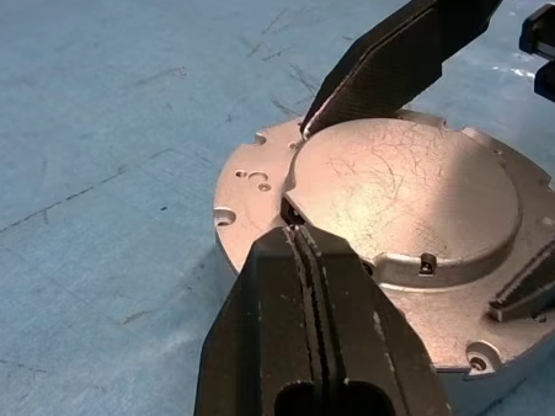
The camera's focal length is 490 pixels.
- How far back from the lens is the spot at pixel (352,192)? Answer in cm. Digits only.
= 11.8
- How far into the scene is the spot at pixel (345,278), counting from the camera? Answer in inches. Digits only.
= 3.0
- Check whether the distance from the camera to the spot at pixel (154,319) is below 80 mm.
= nope
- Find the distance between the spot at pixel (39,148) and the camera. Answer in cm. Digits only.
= 18.3
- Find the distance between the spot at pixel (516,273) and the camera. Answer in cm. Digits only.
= 10.8
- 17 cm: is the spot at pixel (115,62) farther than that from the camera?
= yep
